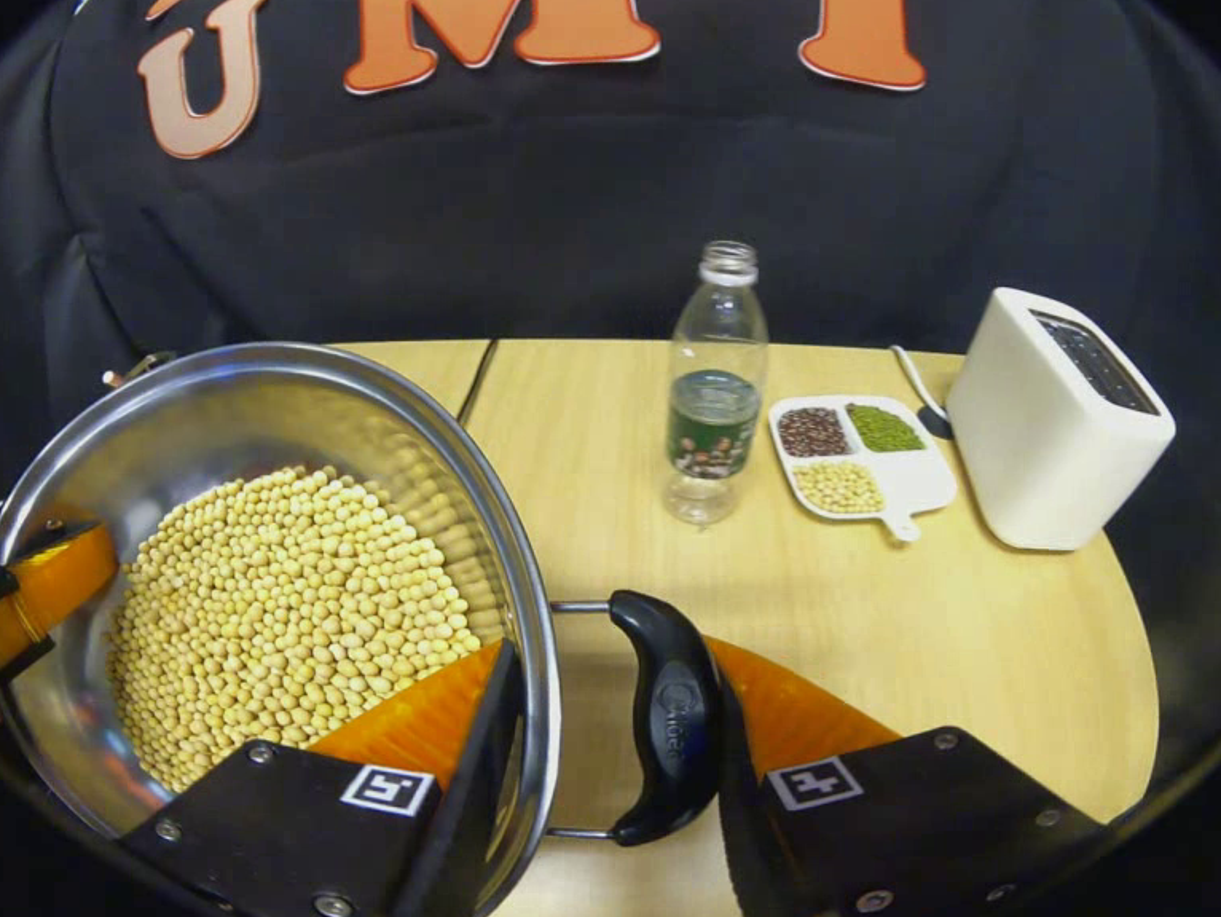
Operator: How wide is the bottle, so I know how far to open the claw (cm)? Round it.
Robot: It measures about 5 cm.
